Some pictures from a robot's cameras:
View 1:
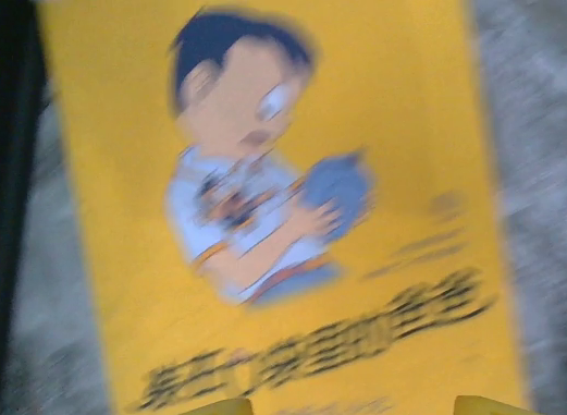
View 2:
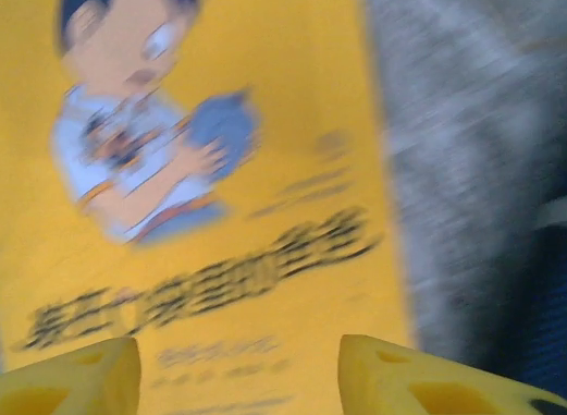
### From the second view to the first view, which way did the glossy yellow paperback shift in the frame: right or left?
right

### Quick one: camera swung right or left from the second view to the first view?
left

